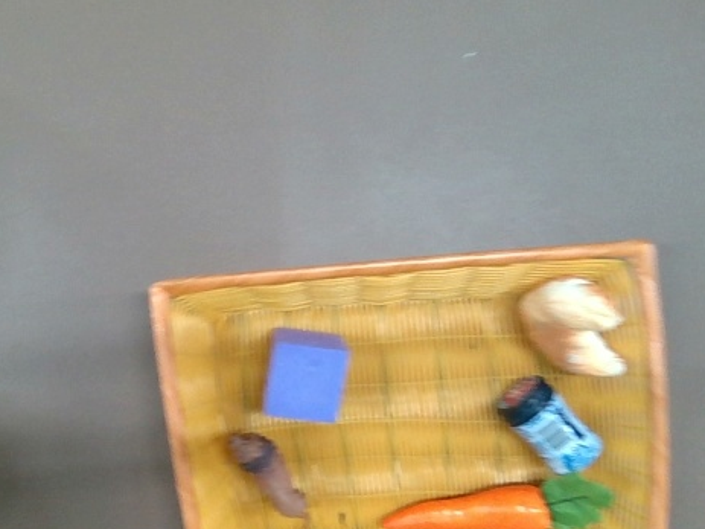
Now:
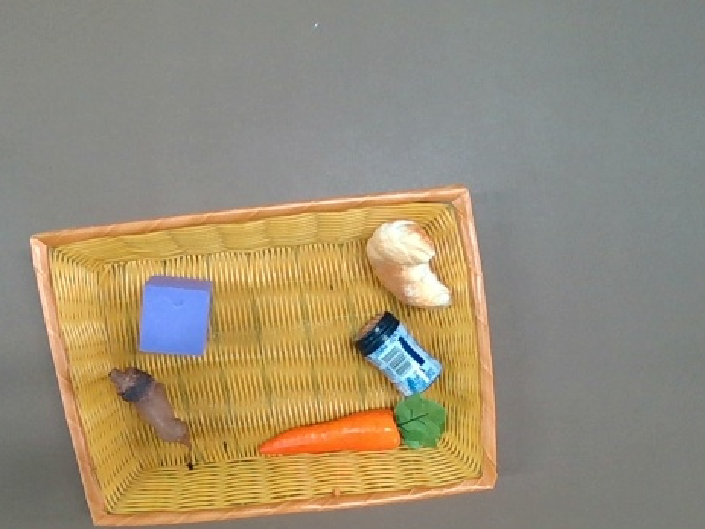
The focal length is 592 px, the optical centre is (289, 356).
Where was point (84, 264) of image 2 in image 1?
[201, 314]
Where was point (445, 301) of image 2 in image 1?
[618, 370]
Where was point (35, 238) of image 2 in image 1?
[157, 287]
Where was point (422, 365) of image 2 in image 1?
[582, 440]
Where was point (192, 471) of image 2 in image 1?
out of view
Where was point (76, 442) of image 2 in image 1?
[187, 516]
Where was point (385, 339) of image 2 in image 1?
[539, 409]
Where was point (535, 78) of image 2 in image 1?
out of view
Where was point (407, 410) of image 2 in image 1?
[558, 489]
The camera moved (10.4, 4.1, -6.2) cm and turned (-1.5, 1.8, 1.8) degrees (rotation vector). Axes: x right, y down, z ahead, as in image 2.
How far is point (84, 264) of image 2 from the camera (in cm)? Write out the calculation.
Same point in image 1: (201, 314)
Lens distortion: small
Without the rotation = (201, 314) rotated by (1.5, -1.8, -1.8) degrees = (180, 301)
Shift in x = 180 − 84 = 96 px
Pixels from centre = 180 − 289 = -109 px
Depth = (focal length × move right − pixels from centre × move ahead) ÷ shift = (592 × 10.4 − (-109) × (-6.2)) ÷ 96 = (6156.8 − 675.8) ÷ 96 = 5481 ÷ 96 = 57.1 cm
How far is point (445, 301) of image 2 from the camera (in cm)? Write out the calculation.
Same point in image 1: (618, 370)
Lens distortion: small
Without the rotation = (618, 370) rotated by (1.5, -1.8, -1.8) degrees = (594, 345)
Shift in x = 594 − 445 = 149 px
Pixels from centre = 594 − 289 = 305 px
Depth = (focal length × move right − pixels from centre × move ahead) ÷ shift = (592 × 10.4 − 305 × (-6.2)) ÷ 149 = (6156.8 − (-1891)) ÷ 149 = 8047.8 ÷ 149 = 54.0 cm
